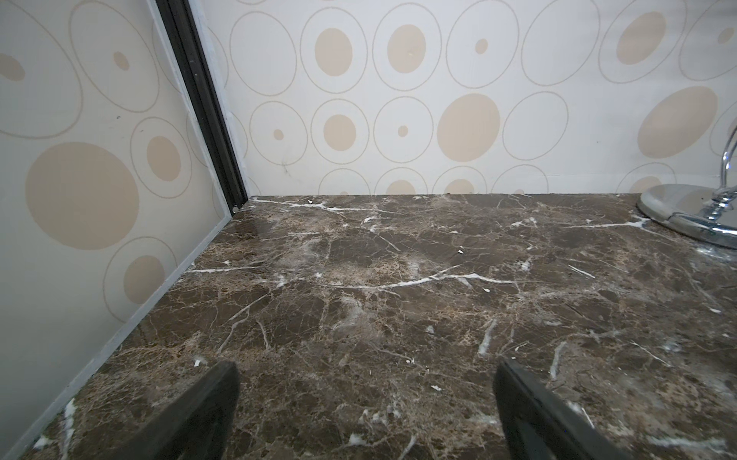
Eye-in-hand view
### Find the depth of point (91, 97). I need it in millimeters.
The depth is 274 mm.

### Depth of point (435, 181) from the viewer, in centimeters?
Roughly 49.2 cm from the viewpoint.

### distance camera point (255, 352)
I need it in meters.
0.228 m or so.

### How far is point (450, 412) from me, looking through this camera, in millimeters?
Somewhere near 185 mm.

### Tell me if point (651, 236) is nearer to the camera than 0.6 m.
Yes.

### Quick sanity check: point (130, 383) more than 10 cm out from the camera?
Yes.

